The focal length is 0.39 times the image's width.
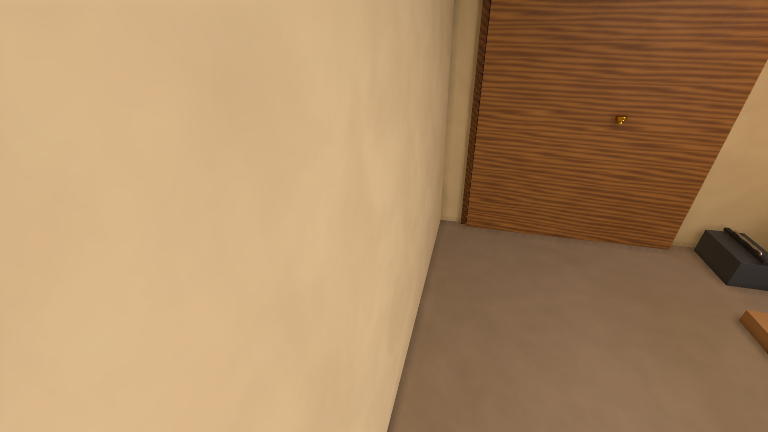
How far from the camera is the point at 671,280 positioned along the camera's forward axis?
223.7 centimetres

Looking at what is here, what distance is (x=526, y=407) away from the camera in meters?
1.529

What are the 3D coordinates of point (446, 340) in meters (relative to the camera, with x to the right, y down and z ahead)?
(0.375, 0.747, 1.877)

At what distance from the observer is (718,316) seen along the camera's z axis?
195.2cm

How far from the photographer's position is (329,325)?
2.157 ft

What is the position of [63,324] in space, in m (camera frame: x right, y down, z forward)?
(-0.217, 0.073, 0.211)

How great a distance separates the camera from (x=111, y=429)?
24.9 centimetres

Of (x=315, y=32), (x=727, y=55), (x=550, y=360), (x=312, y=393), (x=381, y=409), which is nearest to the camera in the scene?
(x=315, y=32)

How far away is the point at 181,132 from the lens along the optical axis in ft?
0.919

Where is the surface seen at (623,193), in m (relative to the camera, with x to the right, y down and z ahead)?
(1.855, -0.174, 2.422)

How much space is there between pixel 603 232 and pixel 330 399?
2.746 m

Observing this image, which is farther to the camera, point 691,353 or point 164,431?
point 691,353

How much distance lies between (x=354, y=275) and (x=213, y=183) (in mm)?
501

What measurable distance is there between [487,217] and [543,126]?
88.4 cm

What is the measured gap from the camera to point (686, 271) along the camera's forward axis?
2311mm

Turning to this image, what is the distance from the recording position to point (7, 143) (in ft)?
0.580

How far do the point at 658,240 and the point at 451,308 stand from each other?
186.5 centimetres

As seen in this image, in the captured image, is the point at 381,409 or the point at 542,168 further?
the point at 542,168

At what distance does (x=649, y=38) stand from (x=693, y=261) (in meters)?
1.690

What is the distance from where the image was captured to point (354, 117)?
26.23 inches

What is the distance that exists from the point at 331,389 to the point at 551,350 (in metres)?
1.575

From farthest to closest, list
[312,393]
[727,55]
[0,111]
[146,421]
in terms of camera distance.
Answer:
[727,55] → [312,393] → [146,421] → [0,111]

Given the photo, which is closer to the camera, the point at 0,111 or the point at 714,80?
the point at 0,111
